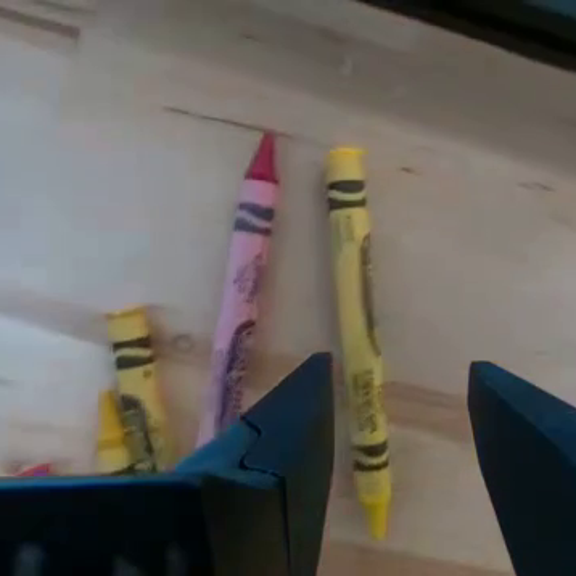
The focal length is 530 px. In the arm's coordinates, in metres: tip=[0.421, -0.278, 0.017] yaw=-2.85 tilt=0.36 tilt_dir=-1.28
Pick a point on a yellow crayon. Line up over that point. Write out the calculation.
Yellow crayon: at (356, 322)
Spot straight below the gripper: (407, 364)
Offset right in the image ≈ -0.013 m
Offset up in the image ≈ 0.010 m
Image right, in the arm's axes = (cos(yaw), sin(yaw)) = (cos(-2.85), sin(-2.85)) = (-0.958, -0.287)
Image up, in the arm's axes = (-sin(yaw), cos(yaw)) = (0.287, -0.958)
Move = offset right × image right + offset up × image up = -0.013 × (-0.958, -0.287) + 0.010 × (0.287, -0.958) = (0.015, -0.006) m
Goal = tip + move = (0.421, -0.278) + (0.015, -0.006) = (0.436, -0.284) m
Length of the move = √(0.015² + (-0.006)²) = 0.016 m
Lined up already (within 0.02 m)? 0.016 < 0.02, so yes
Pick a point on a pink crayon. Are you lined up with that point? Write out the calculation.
Pink crayon: at (243, 275)
Spot straight below the gripper: (407, 364)
Offset right in the image ≈ -0.040 m
Offset up in the image ≈ 0.021 m
Image right, in the arm's axes = (cos(yaw), sin(yaw)) = (cos(-2.85), sin(-2.85)) = (-0.958, -0.287)
Image up, in the arm's axes = (-sin(yaw), cos(yaw)) = (0.287, -0.958)
Move = offset right × image right + offset up × image up = -0.040 × (-0.958, -0.287) + 0.021 × (0.287, -0.958) = (0.044, -0.009) m
Goal = tip + move = (0.421, -0.278) + (0.044, -0.009) = (0.465, -0.287) m
Length of the move = √(0.044² + (-0.009)²) = 0.045 m
Lined up (within 0.02 m)? 0.045 ≥ 0.02, so no
